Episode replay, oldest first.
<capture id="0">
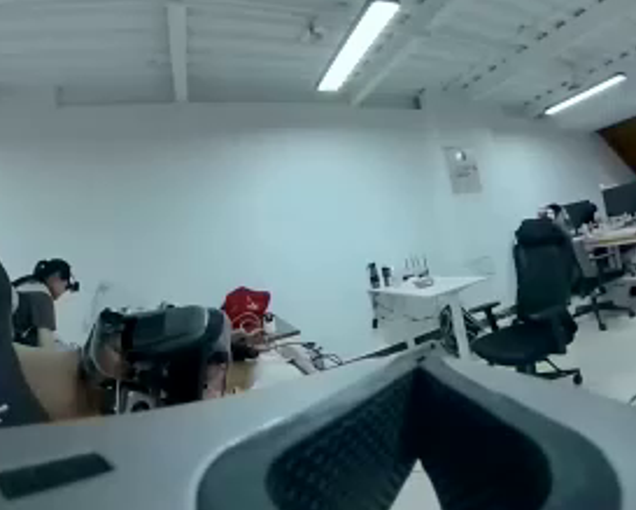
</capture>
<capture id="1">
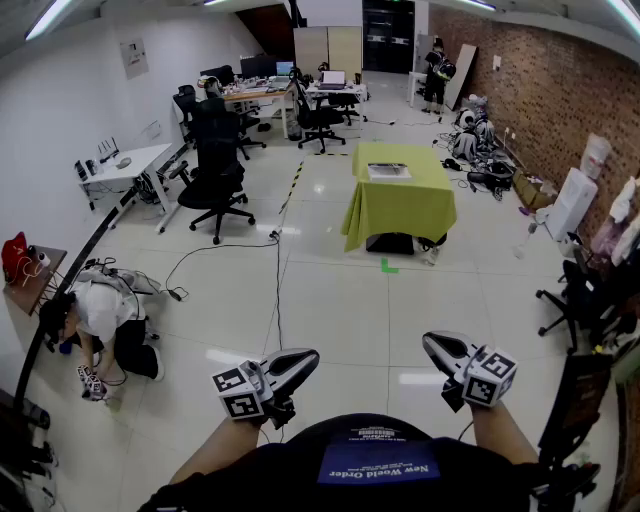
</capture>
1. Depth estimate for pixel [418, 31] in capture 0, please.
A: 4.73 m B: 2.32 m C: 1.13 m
B: 2.32 m
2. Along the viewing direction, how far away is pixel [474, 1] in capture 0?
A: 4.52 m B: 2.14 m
B: 2.14 m
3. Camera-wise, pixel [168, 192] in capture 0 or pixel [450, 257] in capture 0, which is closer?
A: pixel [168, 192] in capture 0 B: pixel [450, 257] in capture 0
A: pixel [168, 192] in capture 0
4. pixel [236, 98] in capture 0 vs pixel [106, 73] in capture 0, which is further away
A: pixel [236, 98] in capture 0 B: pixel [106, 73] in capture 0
A: pixel [236, 98] in capture 0
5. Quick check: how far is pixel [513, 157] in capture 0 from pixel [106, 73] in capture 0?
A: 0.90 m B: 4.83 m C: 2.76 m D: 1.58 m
B: 4.83 m
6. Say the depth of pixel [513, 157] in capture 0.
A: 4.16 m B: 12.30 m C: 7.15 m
A: 4.16 m
